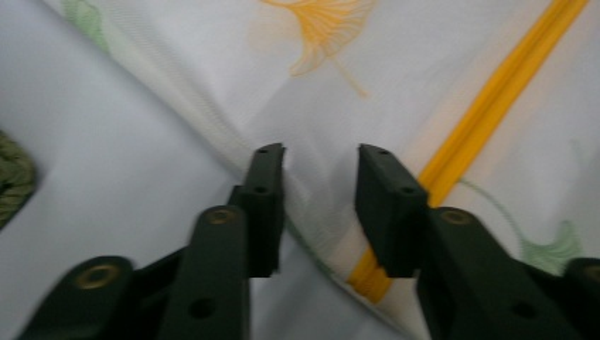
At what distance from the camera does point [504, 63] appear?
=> ~12.1 cm.
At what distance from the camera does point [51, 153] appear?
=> ~11.8 cm.
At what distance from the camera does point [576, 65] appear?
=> ~12.1 cm.
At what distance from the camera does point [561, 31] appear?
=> ~12.3 cm.
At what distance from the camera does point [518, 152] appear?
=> ~11.5 cm.
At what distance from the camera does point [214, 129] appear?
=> ~10.8 cm.
